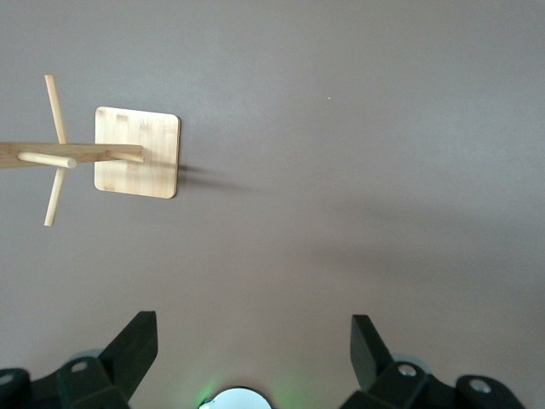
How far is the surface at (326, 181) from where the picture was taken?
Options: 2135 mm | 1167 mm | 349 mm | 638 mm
638 mm
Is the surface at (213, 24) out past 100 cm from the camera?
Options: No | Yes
No
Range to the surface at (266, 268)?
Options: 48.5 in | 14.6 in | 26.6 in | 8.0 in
26.6 in
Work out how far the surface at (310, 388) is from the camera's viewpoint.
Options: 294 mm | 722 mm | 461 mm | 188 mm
722 mm
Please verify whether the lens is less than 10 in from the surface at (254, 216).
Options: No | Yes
No
